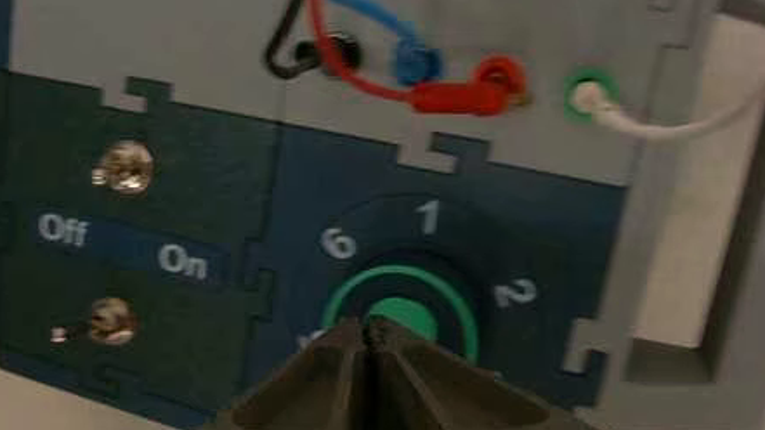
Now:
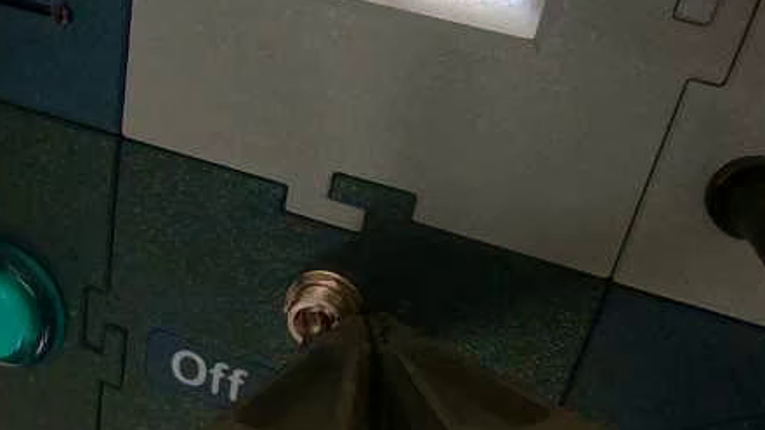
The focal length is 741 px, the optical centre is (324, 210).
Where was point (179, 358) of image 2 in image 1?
[46, 220]
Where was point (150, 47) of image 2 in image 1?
[25, 14]
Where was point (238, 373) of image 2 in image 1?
[82, 224]
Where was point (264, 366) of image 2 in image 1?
[100, 216]
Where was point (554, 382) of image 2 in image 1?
[261, 196]
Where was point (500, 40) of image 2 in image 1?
out of view
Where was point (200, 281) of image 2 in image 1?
[57, 161]
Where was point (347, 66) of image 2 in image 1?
[130, 11]
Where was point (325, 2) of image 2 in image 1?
out of view
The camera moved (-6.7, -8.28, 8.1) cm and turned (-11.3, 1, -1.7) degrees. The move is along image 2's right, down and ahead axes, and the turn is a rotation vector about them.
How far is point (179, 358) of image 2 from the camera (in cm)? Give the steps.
Same point in image 1: (46, 220)
Lens distortion: small
With the camera's turn undone = (46, 220) rotated by (11.3, -1, 1.7) degrees = (28, 63)
Parallax in y = 63 − 358 = -295 px
Pixels from centre = 63 − 210 = -147 px
Depth = (focal length × move down − pixels from centre × move ahead) / parallax = (741 × (-8.28) − (-147) × 8.1) / (-295) = (-6135.48 − (-1190.7)) / (-295) = -4944.78 / (-295) = 16.8 cm
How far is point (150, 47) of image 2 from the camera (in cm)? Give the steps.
Same point in image 1: (25, 14)
Lens distortion: small
With the camera's turn undone = (25, 14) rotated by (11.3, -1, 1.7) degrees = (-6, -166)
Parallax in y = -166 − 47 = -213 px
Pixels from centre = -166 − 210 = -376 px
Depth = (focal length × move down − pixels from centre × move ahead) / parallax = (741 × (-8.28) − (-376) × 8.1) / (-213) = (-6135.48 − (-3045.6)) / (-213) = -3089.88 / (-213) = 14.5 cm
